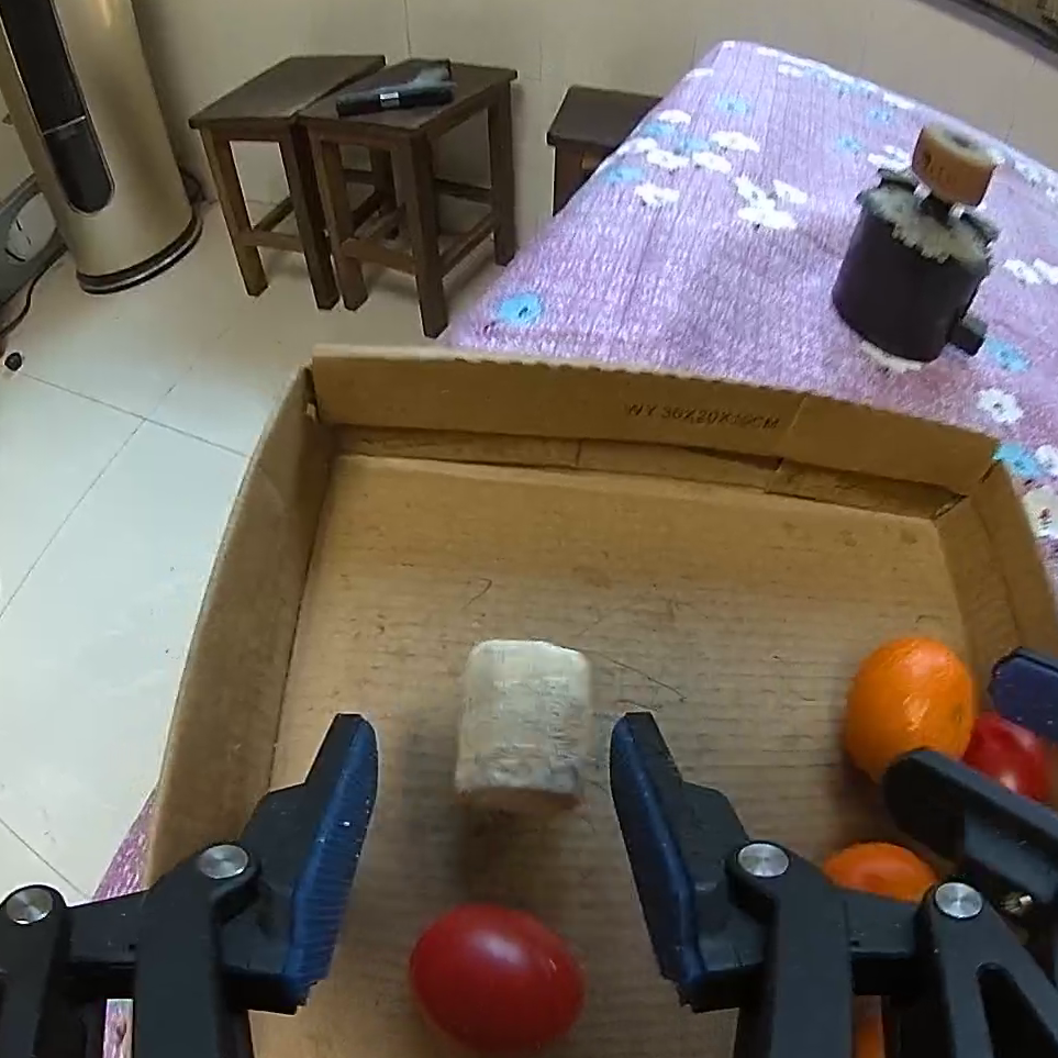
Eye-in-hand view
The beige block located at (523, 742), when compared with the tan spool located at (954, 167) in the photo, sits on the left.
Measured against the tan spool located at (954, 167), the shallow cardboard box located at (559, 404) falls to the left in the image.
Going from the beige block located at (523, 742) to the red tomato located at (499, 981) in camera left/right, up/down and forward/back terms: 0.005 m left, 0.038 m down and 0.022 m back.
